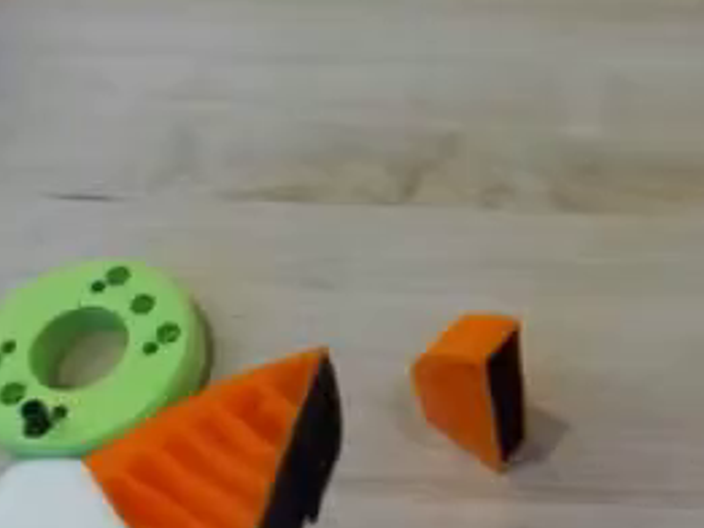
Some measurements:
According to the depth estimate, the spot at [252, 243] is 45.8 cm from the camera.
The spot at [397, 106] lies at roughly 49.3 cm from the camera.
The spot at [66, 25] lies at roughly 56.2 cm from the camera.
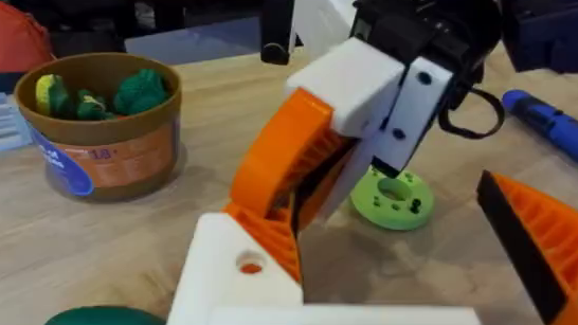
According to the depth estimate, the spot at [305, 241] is 37.0 cm from the camera.
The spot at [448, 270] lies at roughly 36.1 cm from the camera.
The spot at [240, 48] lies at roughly 172.7 cm from the camera.
